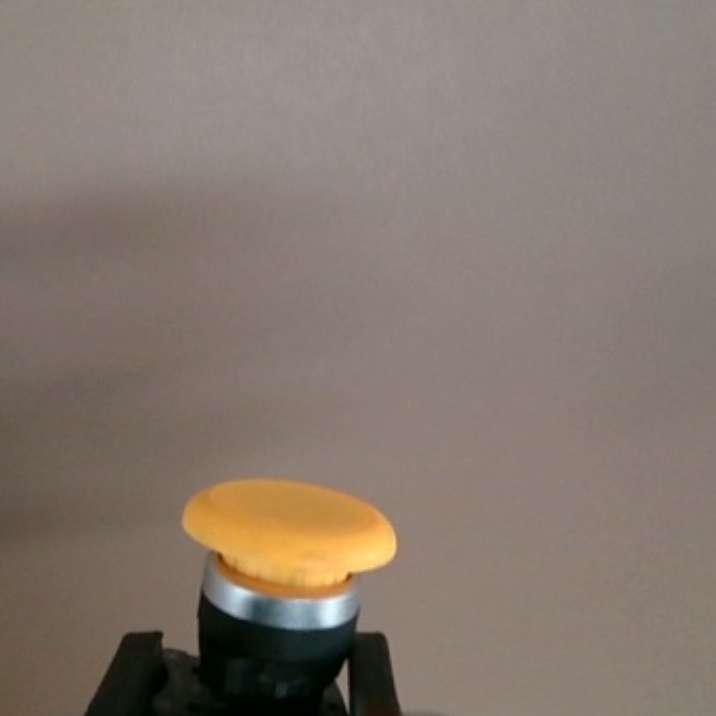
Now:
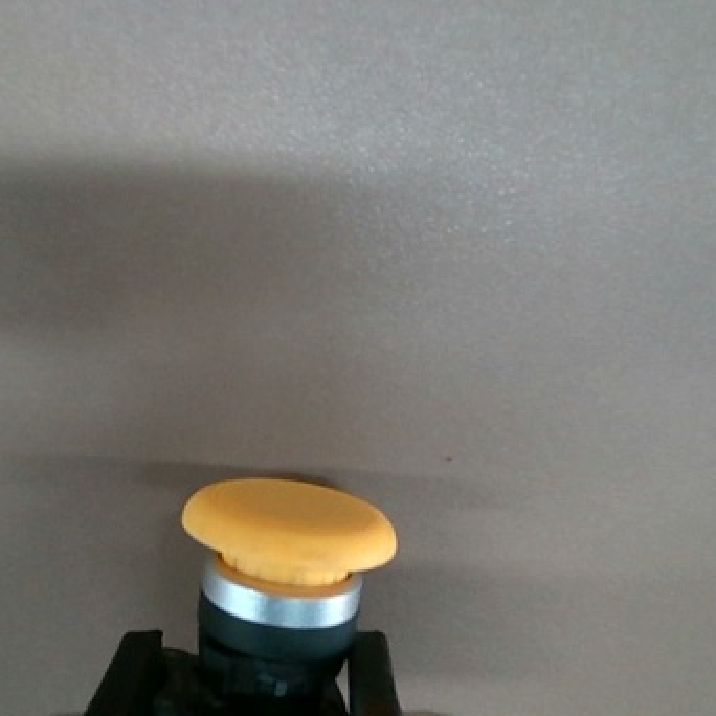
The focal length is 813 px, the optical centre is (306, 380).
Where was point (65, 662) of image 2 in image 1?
[363, 301]
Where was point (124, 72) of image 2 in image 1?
[350, 38]
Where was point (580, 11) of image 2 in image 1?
out of view
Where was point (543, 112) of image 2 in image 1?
[520, 16]
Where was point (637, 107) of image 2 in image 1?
[559, 5]
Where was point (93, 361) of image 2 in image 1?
[356, 162]
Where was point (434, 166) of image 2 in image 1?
[480, 49]
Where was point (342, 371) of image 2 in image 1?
[458, 145]
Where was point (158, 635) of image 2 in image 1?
on the gripper
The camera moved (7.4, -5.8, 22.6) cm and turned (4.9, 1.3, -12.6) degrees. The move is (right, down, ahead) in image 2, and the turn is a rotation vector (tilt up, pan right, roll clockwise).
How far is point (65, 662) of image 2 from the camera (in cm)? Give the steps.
Same point in image 1: (363, 301)
Lens distortion: small
With the camera's turn undone = (363, 301) rotated by (-4.9, -1.3, 12.6) degrees = (353, 383)
Parallax in x = 353 - 65 = 288 px
Pixels from centre = 353 - 306 = 47 px
Depth = (focal length * move right - pixels from centre * move ahead) / parallax = (813 * 7.4 - 47 * 22.6) / 288 = (6016.2 - 1062.2) / 288 = 4954 / 288 = 17.2 cm
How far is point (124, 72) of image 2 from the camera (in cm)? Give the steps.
Same point in image 1: (350, 38)
Lens distortion: small
With the camera's turn undone = (350, 38) rotated by (-4.9, -1.3, 12.6) degrees = (394, 132)
Parallax in x = 394 - 124 = 270 px
Pixels from centre = 394 - 306 = 88 px
Depth = (focal length * move right - pixels from centre * move ahead) / parallax = (813 * 7.4 - 88 * 22.6) / 270 = (6016.2 - 1988.8) / 270 = 4027.4 / 270 = 14.9 cm
